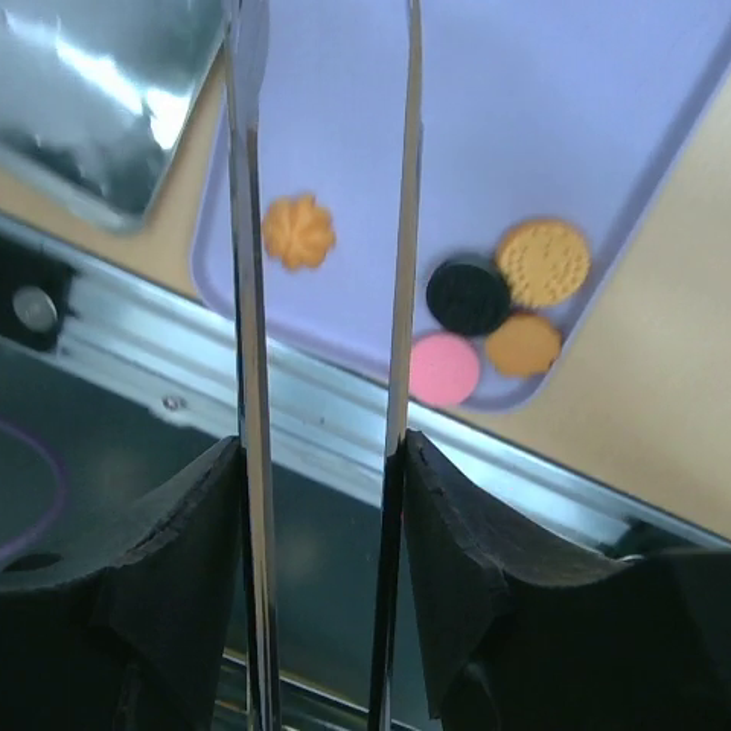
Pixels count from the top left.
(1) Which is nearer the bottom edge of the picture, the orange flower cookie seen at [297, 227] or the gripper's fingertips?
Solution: The gripper's fingertips
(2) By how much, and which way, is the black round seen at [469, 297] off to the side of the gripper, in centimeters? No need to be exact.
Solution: Right: 7 centimeters
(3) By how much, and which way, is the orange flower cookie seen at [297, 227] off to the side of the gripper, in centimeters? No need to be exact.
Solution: Left: 2 centimeters
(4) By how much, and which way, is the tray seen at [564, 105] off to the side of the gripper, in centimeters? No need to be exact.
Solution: Right: 11 centimeters
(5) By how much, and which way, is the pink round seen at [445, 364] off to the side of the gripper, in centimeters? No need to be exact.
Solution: Right: 6 centimeters
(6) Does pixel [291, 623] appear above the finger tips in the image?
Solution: No
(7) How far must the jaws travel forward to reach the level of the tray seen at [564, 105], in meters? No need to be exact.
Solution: 0.21 meters
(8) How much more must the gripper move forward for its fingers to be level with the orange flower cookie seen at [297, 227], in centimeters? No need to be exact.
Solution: 19 centimeters
